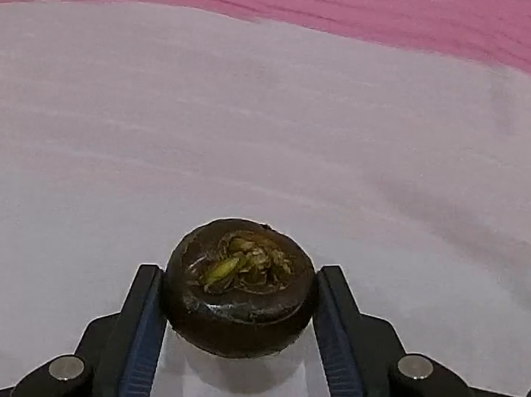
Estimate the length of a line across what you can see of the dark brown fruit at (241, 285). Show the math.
Physical span ≈ 3.6 cm
Edge pixels: (230, 358), (251, 221)
Apparent span = √((251 - 230)² + (358 - 221)²) = 139 px
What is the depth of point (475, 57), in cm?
23.6
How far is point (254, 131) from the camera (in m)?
0.21
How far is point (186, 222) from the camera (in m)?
0.18
